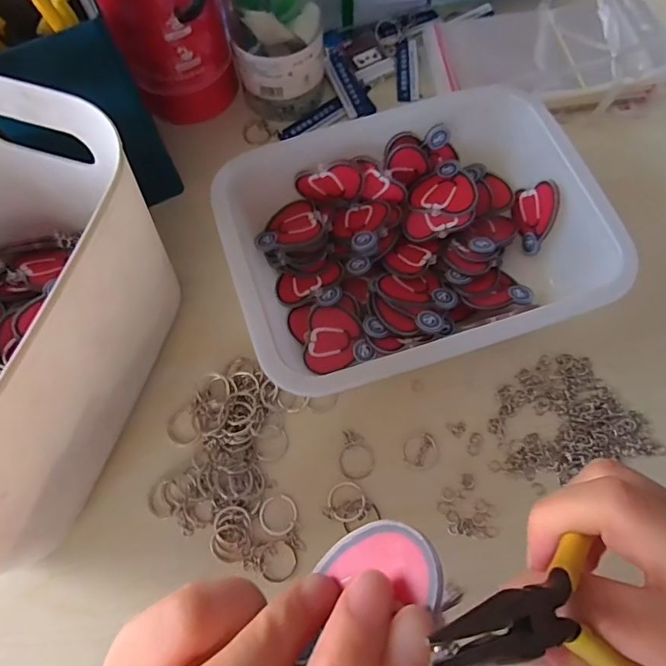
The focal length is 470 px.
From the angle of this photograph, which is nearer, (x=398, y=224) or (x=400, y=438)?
(x=400, y=438)

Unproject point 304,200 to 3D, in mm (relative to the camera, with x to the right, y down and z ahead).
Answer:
(-22, -104, 370)

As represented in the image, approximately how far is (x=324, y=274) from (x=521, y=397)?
166 mm

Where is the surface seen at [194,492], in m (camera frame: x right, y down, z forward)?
(-0.091, 0.105, 0.308)

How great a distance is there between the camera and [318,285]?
0.342 meters

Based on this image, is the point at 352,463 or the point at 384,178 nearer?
the point at 352,463

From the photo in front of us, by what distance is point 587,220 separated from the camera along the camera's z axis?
321 mm

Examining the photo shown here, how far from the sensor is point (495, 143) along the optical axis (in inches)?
14.55

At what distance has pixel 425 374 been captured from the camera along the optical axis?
33.8 cm

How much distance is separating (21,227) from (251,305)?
21.1cm

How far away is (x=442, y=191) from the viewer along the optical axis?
359mm

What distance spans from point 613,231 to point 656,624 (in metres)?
0.246

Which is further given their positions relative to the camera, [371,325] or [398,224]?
[398,224]

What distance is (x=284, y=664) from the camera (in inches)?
4.29

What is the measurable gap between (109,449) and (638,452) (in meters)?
0.352

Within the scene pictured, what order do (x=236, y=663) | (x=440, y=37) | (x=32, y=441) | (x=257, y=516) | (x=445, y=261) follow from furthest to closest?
1. (x=440, y=37)
2. (x=445, y=261)
3. (x=257, y=516)
4. (x=32, y=441)
5. (x=236, y=663)

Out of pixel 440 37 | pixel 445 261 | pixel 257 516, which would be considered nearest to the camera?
pixel 257 516

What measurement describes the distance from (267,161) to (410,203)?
0.370 ft

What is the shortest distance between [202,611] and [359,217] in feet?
0.981

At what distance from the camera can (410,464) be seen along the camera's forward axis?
0.316 m

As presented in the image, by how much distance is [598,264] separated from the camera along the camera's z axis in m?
0.315

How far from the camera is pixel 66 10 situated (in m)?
0.279

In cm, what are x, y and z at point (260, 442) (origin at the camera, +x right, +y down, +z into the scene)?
(-5.0, 7.5, 32.1)
